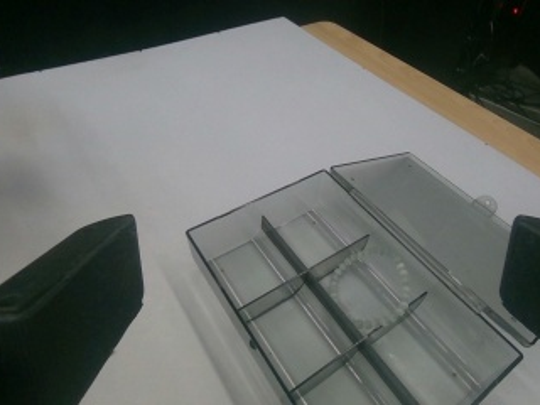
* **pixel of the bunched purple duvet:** not in view
* **box position in the image:** (353, 292)
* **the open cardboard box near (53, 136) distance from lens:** no open cardboard box visible
* **the spot at (71, 71) depth (from camera):** 18.7 in
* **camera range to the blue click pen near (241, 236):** blue click pen not found
